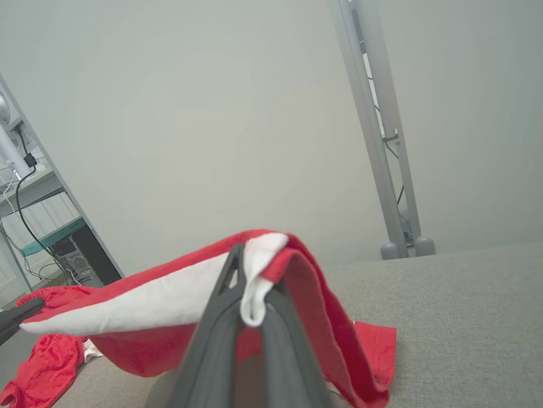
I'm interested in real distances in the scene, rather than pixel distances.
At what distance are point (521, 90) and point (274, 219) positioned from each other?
0.538 meters

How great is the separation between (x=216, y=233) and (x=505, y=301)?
26.37 inches

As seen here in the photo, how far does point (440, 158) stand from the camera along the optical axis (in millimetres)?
596

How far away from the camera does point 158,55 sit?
26.42 inches

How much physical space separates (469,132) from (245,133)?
45.4cm

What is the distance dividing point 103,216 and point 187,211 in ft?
1.178

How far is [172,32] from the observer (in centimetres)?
64.4

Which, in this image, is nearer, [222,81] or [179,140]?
[222,81]

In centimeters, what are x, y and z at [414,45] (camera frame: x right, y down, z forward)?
(25.4, -28.3, 53.9)

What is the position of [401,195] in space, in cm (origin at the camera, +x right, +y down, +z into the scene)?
(28.7, -1.8, 65.1)

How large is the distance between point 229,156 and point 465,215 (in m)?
0.548

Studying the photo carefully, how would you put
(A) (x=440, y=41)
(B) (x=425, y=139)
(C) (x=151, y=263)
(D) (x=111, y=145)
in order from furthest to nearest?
1. (C) (x=151, y=263)
2. (D) (x=111, y=145)
3. (B) (x=425, y=139)
4. (A) (x=440, y=41)

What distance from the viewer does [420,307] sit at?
31.6 cm

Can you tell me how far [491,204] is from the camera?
598 mm

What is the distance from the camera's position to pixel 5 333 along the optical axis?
0.207 m

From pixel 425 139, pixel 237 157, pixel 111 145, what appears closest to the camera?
pixel 425 139

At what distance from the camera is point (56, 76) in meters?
0.771

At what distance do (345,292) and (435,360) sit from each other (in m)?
0.143

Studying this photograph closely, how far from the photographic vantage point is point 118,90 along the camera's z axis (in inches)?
28.89

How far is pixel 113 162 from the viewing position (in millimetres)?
832

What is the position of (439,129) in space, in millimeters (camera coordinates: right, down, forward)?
(324, -142, 577)

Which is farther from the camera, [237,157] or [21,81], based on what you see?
[21,81]

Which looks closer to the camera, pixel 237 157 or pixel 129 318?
pixel 129 318
